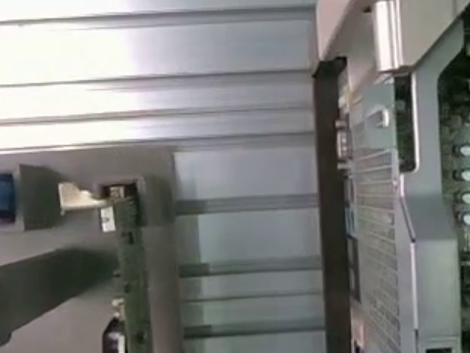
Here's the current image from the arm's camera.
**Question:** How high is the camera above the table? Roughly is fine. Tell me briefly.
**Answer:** The lens's height over the table is 378mm.

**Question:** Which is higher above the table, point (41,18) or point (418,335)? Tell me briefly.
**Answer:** Of point (41,18) and point (418,335), point (418,335) is higher.

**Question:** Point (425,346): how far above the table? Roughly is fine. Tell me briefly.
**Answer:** Point (425,346) is 166mm above the table.

